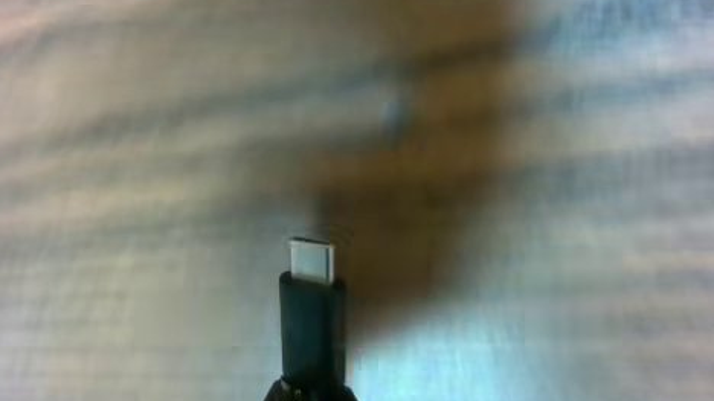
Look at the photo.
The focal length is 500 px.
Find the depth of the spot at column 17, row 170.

It's roughly 106 millimeters from the lens.

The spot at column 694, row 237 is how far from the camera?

Somewhere near 89 millimeters.

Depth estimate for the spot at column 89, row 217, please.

Looks like 107 millimeters.

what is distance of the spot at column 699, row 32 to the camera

80 millimeters or so.

